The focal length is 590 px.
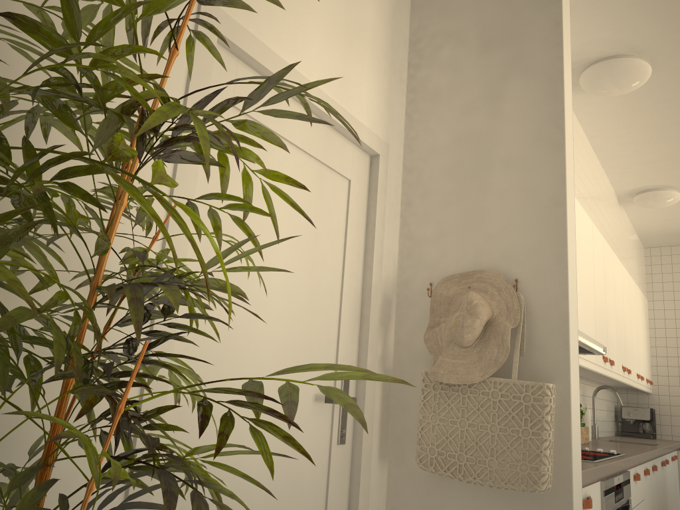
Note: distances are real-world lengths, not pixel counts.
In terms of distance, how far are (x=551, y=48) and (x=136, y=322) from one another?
1947 millimetres

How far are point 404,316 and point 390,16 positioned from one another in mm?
1169

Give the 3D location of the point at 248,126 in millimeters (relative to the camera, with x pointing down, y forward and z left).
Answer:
(-163, 773, 120)

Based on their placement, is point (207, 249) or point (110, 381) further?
point (207, 249)

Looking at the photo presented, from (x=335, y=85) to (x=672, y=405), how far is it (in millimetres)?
5537

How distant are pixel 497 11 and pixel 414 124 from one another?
1.70 ft

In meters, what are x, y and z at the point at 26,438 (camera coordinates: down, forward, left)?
(0.32, 1.01, 0.54)

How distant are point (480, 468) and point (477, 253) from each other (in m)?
0.70

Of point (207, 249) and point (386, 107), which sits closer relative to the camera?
point (207, 249)

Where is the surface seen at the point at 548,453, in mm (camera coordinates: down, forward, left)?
(592, 1716, -607)

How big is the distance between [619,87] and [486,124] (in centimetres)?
142

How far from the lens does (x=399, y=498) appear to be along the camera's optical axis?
1.98 meters

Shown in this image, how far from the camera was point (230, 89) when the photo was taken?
5.08 feet

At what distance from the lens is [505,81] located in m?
2.14

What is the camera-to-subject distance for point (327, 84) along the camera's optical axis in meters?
1.89

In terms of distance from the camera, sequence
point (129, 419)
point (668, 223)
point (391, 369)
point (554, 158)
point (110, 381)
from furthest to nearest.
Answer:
point (668, 223)
point (391, 369)
point (554, 158)
point (110, 381)
point (129, 419)

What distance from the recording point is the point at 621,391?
20.1ft

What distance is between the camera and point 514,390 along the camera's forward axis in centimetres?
179

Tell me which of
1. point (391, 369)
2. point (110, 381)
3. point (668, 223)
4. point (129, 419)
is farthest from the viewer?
point (668, 223)

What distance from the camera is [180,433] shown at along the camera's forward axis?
52.1 inches

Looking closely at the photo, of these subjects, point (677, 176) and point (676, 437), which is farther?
point (676, 437)

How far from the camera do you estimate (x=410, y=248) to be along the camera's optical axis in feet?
7.19

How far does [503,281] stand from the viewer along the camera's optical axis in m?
1.93
